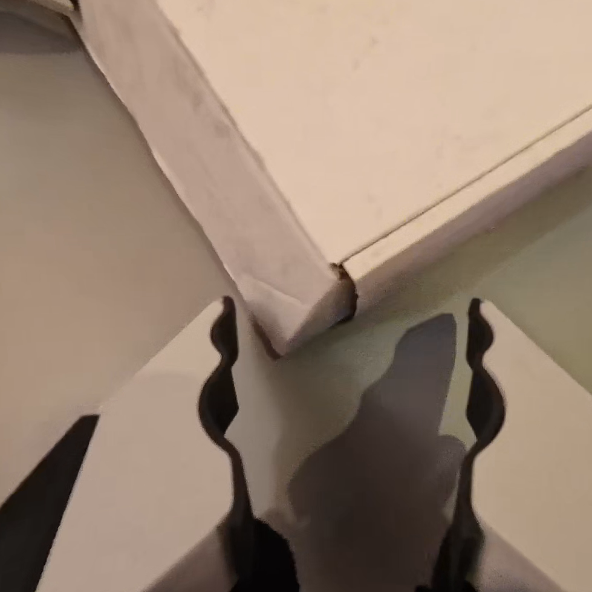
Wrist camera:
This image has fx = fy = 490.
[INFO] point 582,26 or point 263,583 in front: point 582,26
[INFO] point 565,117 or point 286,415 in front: point 565,117
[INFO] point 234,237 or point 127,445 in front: point 127,445
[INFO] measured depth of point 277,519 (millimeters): 152
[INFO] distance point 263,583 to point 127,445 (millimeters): 93
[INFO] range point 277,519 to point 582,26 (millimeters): 162
